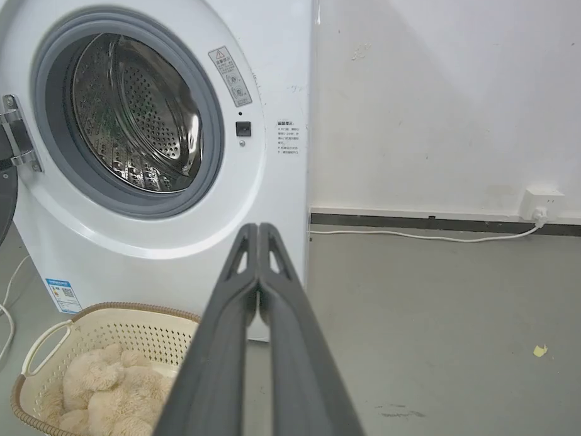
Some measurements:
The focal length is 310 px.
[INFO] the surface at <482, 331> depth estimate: 0.75 m
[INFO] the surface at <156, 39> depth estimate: 0.40 m
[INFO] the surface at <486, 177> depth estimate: 1.00 m
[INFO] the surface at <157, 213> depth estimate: 0.55 m
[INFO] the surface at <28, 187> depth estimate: 0.53 m
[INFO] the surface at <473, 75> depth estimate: 0.86 m
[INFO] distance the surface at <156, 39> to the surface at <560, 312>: 1.03 m
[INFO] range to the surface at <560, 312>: 0.79 m
